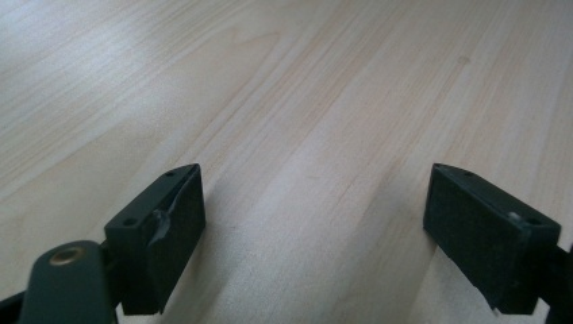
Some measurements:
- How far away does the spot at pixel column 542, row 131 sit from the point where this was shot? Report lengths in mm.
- 124 mm
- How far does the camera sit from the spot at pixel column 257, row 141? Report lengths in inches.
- 4.8 in
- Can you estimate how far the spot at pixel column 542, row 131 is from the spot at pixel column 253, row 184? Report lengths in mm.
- 125 mm
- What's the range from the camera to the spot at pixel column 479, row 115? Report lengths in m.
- 0.128 m
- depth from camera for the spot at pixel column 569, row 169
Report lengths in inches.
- 4.5 in
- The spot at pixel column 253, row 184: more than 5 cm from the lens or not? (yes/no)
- Yes
